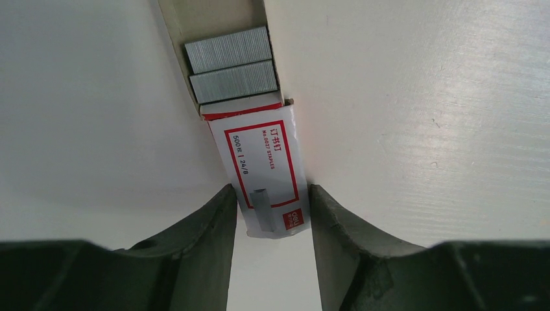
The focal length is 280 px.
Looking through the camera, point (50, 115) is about 5.3 inches away.
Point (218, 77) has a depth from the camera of 4.6 inches.
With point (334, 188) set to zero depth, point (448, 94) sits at -1.1 inches.
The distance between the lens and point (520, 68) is 4.6 inches.
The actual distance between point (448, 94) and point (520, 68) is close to 1.1 inches.
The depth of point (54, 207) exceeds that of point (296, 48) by 1.9 inches.
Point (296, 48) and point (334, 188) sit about 2.9 inches from each other.
